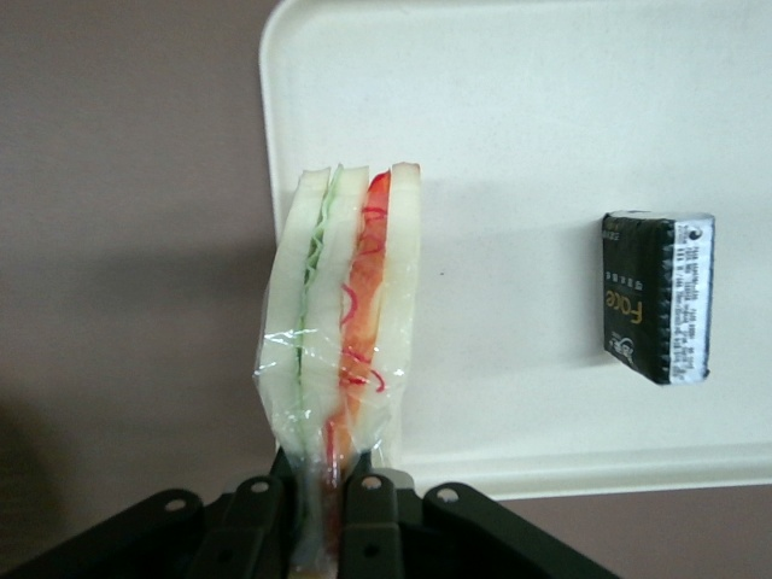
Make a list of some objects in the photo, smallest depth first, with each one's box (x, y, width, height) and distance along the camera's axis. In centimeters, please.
- black tissue pack: [602, 211, 112, 174]; 19.5 cm
- white tray: [261, 0, 511, 498]; 23.2 cm

